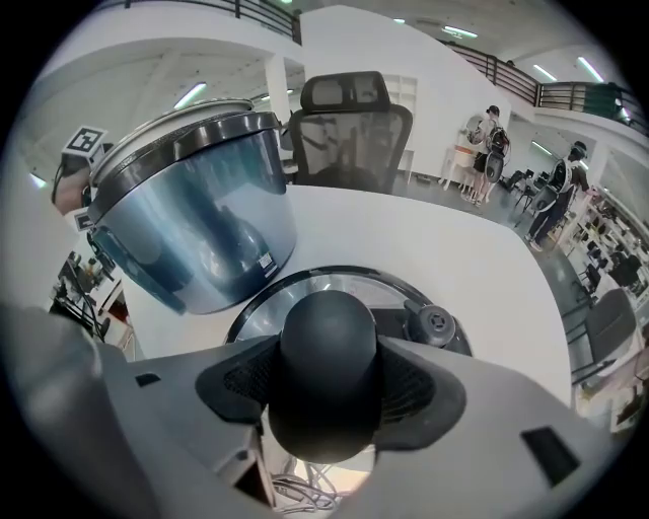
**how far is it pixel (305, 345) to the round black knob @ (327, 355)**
1.3 centimeters.

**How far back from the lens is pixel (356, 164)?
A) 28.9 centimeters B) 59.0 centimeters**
B)

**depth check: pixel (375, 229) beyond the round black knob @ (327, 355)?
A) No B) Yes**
B)

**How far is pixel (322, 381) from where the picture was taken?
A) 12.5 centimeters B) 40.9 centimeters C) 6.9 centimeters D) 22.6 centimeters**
C)

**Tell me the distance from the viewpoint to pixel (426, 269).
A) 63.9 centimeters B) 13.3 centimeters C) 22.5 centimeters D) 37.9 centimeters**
C)

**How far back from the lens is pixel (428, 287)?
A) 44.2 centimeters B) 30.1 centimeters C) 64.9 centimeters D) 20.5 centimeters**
D)

